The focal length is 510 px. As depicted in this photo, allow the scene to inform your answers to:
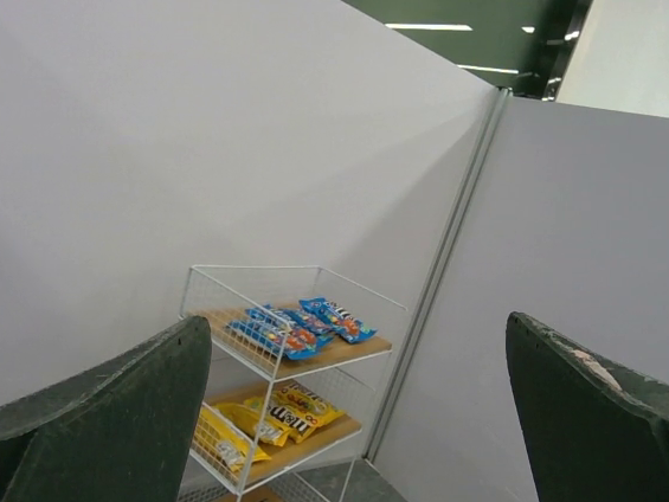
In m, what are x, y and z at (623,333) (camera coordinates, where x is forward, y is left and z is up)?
(0.883, -0.518, -0.147)

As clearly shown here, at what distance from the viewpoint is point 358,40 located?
2.970ft

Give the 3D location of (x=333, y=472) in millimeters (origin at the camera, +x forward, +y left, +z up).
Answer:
(1165, 2, -510)

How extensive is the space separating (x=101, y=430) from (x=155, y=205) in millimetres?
760

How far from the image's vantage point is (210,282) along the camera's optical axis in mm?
876

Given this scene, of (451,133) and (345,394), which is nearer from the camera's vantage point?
(451,133)

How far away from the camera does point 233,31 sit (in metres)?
0.781

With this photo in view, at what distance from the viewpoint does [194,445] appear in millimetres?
727

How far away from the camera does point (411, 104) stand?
101.7 centimetres

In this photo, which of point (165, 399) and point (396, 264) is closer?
point (165, 399)

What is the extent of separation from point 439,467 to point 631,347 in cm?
49.7

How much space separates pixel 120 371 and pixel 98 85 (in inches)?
27.97

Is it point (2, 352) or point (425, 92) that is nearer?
point (2, 352)

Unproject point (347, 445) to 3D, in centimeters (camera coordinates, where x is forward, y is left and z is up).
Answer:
(124.0, -3.3, -47.6)

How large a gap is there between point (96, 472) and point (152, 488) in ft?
0.081

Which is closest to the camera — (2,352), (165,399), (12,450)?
(12,450)

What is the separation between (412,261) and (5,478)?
1.123 meters

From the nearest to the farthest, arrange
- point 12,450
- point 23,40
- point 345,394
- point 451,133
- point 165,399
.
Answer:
point 12,450 < point 165,399 < point 23,40 < point 451,133 < point 345,394

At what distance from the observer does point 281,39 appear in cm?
82.7

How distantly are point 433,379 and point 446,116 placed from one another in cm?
59.2

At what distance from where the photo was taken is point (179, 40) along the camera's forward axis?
2.441 feet

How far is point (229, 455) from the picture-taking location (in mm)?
697

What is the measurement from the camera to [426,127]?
41.74 inches
